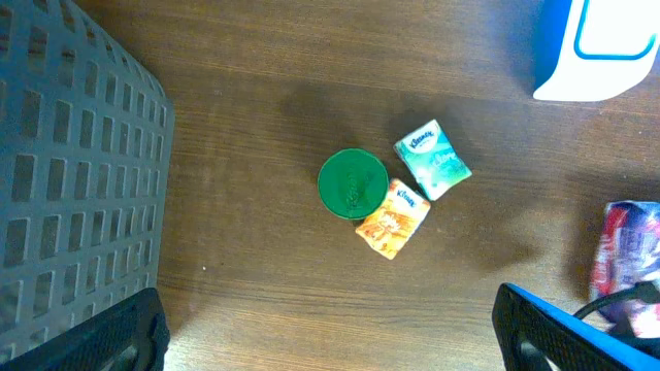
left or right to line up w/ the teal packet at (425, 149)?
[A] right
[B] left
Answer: [A]
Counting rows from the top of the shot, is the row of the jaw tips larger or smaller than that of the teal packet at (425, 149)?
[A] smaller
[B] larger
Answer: [B]
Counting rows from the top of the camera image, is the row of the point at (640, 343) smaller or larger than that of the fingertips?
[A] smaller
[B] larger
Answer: [B]
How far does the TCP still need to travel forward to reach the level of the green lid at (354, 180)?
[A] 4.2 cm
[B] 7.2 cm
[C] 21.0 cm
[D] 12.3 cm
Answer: [C]
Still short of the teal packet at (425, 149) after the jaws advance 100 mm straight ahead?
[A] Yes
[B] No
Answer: [A]
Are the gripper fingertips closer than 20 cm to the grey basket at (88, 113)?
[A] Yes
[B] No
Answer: [B]
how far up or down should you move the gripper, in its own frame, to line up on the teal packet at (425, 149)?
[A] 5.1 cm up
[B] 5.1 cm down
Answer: [B]
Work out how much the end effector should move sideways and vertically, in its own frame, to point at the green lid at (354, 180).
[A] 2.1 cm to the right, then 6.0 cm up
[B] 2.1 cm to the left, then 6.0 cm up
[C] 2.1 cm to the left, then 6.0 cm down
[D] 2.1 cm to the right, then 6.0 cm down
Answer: [D]
